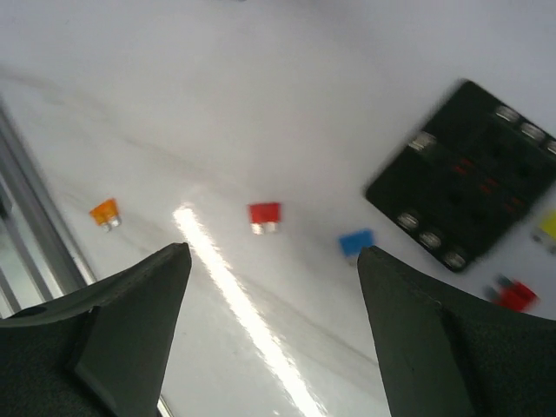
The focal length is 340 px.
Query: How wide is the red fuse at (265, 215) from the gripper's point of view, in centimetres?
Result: approximately 1.9 cm
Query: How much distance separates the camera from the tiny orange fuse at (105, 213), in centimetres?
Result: approximately 24.0 cm
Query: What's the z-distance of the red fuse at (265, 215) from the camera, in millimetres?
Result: approximately 210 mm
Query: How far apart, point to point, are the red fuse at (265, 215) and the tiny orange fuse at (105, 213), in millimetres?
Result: approximately 118 mm
